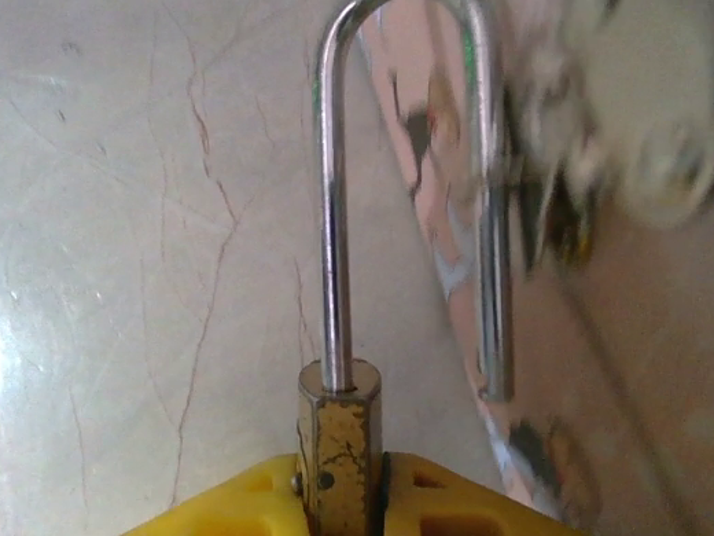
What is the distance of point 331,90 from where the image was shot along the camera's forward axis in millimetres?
70

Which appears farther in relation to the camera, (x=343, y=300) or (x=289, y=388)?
(x=289, y=388)

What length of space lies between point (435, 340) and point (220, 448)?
0.050m

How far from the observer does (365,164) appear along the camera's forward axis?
0.122 meters

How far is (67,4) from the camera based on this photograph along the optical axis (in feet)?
0.402

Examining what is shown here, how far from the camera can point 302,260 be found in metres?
0.116

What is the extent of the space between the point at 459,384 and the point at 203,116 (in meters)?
0.081

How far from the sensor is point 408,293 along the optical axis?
0.117 metres

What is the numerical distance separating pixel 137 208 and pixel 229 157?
0.023 m

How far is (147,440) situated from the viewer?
0.105 metres

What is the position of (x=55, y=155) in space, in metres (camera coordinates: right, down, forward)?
(-0.065, -0.024, 0.115)

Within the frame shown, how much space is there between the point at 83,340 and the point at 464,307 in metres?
0.078

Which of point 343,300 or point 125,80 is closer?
point 343,300

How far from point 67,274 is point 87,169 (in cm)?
2.3

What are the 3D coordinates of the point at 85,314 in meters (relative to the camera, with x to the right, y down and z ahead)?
(-0.056, 0.009, 0.108)

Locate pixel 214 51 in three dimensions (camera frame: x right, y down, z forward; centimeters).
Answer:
(-3.3, -5.0, 12.4)

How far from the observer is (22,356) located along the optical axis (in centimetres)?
10.5

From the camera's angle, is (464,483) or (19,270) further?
(19,270)

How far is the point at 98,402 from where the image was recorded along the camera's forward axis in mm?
105

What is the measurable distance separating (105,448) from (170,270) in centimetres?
3.8

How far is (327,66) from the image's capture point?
0.231 ft
